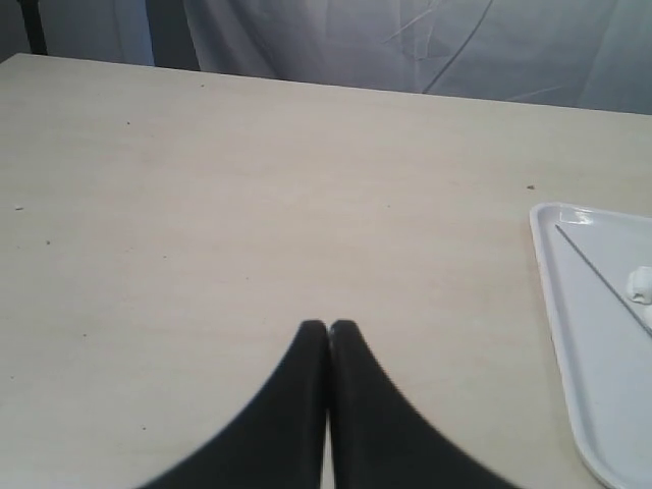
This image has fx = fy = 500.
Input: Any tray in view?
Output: yes
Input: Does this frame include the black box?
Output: no
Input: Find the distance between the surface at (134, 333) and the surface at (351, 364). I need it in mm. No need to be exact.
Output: Close to 259 millimetres.
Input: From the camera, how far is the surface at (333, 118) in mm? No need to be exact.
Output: Close to 574 millimetres.
